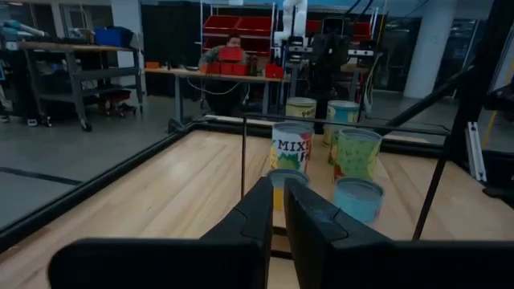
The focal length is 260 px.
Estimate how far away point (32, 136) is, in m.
3.05
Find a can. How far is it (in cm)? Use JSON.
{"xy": [359, 193], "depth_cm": 35.2}
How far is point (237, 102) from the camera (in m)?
3.60
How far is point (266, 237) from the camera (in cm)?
6.3
